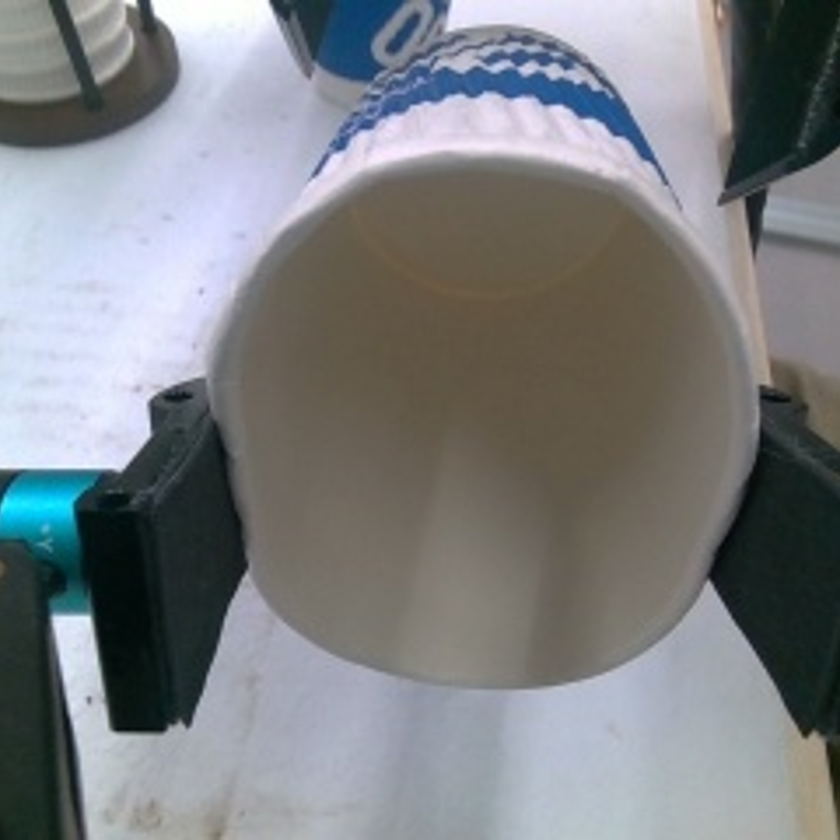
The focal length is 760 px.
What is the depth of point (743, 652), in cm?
21.1
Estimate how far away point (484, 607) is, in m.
0.12
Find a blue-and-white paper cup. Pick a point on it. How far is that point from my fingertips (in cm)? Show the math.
Where the fingertips would meet: pixel (464, 469), depth ≈ 11.4 cm
Blue-and-white paper cup: pixel (411, 533), depth ≈ 12.5 cm
Forward = object depth - fingertip depth = 12.5 - 11.4 = 1.1 cm
Right of the fingertips ≈ -0.8 cm
Down from the fingertips ≈ 1.1 cm
Straight-line distance = √(forward² + right² + down²) = √(1.1² + (-0.8)² + 1.1²) = 1.7 cm
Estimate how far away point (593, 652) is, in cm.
10.3
